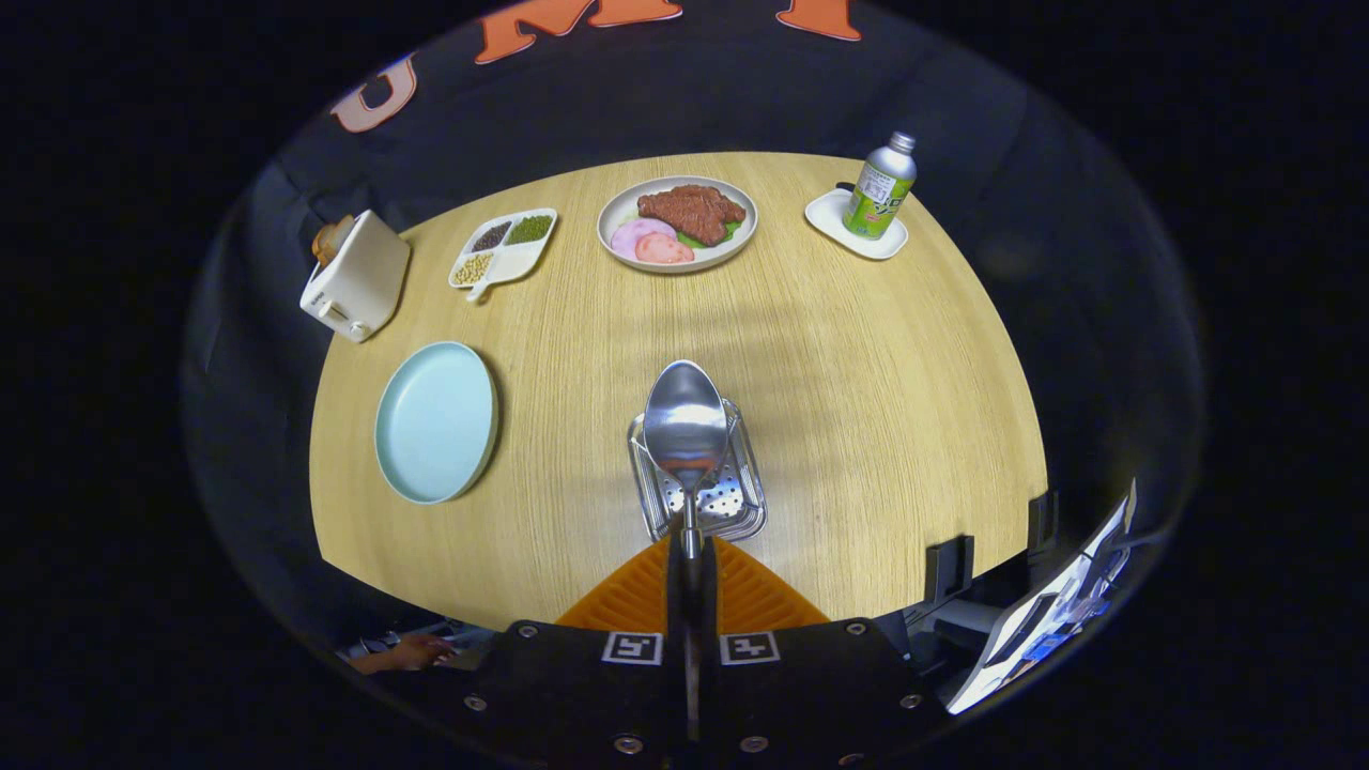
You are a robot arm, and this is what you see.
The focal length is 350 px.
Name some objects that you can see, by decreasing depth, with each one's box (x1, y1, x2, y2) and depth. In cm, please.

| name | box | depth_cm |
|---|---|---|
| oval white plate | [597, 175, 757, 274] | 41.4 |
| oval white plate | [804, 189, 908, 261] | 40.4 |
| white divided tray | [448, 207, 557, 302] | 40.2 |
| cooked meat | [637, 185, 744, 246] | 37.7 |
| light blue plate | [374, 341, 497, 505] | 33.3 |
| green bottle | [843, 132, 917, 240] | 27.3 |

